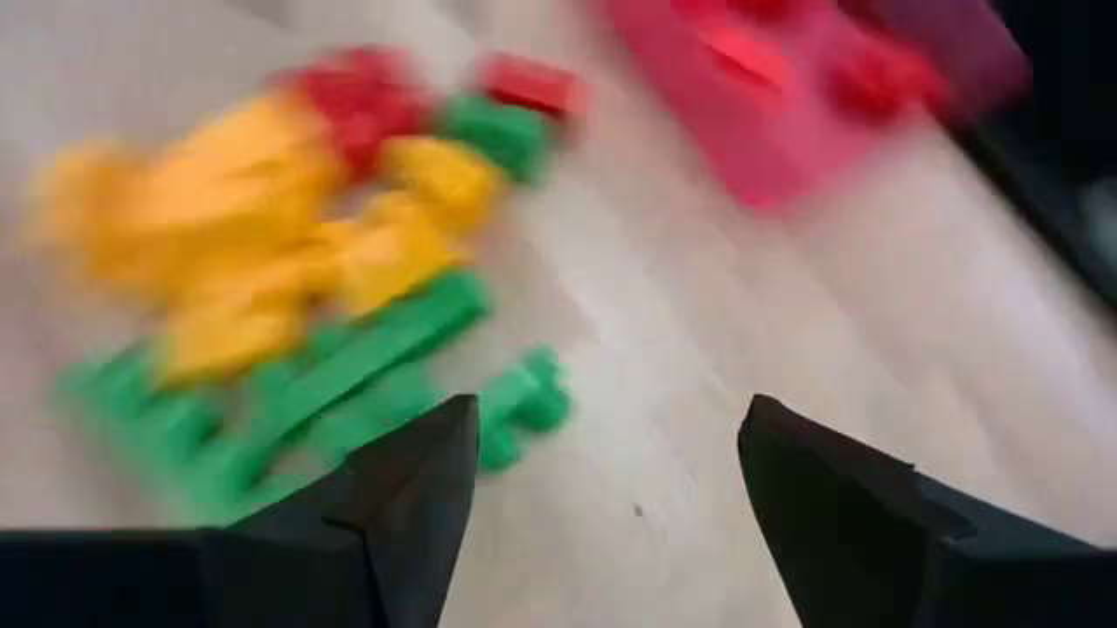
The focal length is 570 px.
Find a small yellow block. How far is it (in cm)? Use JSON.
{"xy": [437, 166], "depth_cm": 30.3}
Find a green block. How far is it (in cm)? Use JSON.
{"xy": [501, 129], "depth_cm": 30.8}
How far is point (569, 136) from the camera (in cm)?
35.3
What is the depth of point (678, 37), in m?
0.316
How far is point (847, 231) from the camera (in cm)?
36.0
